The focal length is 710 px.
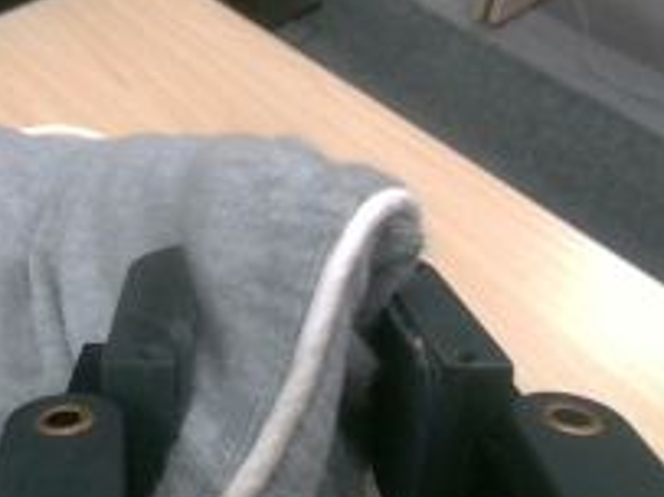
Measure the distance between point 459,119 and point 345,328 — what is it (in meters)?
1.525

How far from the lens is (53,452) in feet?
0.198

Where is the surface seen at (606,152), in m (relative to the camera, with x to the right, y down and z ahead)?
(0.539, -0.193, 1.542)

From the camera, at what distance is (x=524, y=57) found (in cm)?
171.6

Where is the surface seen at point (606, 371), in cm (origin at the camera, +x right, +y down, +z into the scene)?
(12.6, 5.8, 36.0)

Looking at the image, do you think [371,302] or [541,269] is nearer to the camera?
[371,302]

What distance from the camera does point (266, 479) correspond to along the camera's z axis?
7.3 cm

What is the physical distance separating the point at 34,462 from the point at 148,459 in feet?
0.053

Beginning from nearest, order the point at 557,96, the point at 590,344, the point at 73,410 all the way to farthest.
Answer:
the point at 73,410 → the point at 590,344 → the point at 557,96

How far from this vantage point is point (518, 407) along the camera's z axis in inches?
3.01

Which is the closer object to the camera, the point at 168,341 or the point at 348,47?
the point at 168,341

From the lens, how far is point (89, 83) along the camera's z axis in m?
0.451

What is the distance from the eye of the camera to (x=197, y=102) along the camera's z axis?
452mm

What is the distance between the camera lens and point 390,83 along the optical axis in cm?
161.0

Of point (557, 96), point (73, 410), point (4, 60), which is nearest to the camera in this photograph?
point (73, 410)

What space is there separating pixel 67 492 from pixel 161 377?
1.9 centimetres

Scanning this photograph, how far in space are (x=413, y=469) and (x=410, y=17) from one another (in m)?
1.799

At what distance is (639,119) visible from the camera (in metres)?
1.616

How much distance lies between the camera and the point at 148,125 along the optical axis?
1.417 feet

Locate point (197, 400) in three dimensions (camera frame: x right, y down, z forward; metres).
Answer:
(-0.015, 0.017, 0.079)

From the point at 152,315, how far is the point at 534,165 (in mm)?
1484

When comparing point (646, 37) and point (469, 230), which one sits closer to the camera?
point (469, 230)

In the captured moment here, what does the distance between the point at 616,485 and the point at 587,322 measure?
329 millimetres
